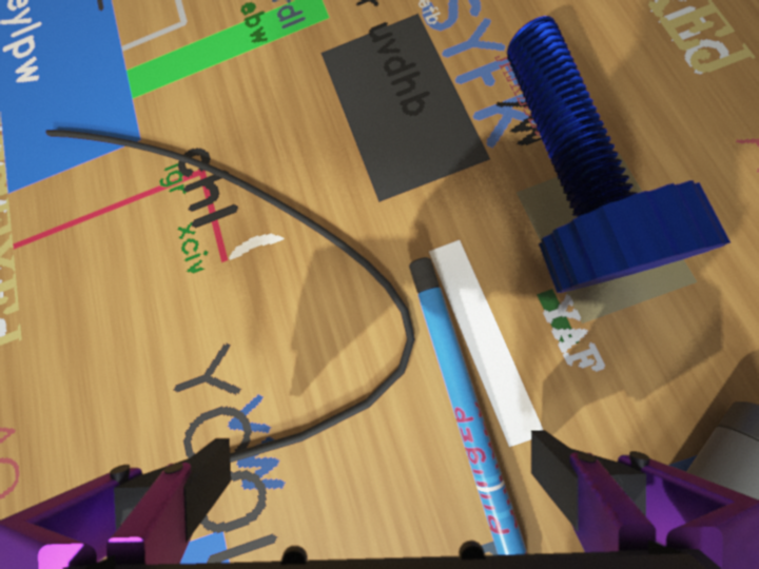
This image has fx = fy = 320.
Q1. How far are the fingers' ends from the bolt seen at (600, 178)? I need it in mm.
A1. 123

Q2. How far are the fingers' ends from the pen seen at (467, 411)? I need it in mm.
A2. 36

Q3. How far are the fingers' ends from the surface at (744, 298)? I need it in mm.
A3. 154

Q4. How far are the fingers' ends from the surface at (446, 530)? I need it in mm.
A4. 42

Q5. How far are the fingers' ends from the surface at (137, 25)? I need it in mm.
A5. 270

